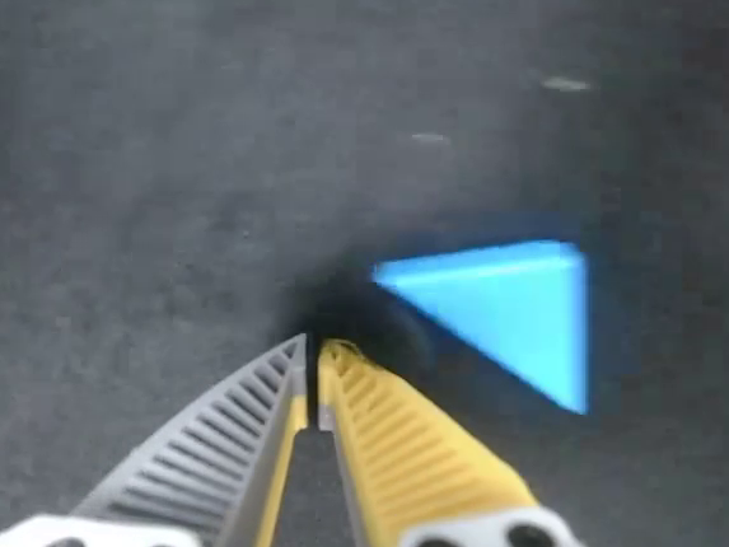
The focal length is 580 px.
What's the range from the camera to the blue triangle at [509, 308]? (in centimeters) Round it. About 12 centimeters
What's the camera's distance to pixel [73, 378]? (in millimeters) About 133 millimeters
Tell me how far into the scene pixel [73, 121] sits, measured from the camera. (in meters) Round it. About 0.11 meters
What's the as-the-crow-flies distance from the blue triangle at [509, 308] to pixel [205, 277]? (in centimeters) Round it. About 7 centimeters
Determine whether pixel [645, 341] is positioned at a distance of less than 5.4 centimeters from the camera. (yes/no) No
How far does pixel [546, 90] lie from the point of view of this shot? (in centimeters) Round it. About 10 centimeters
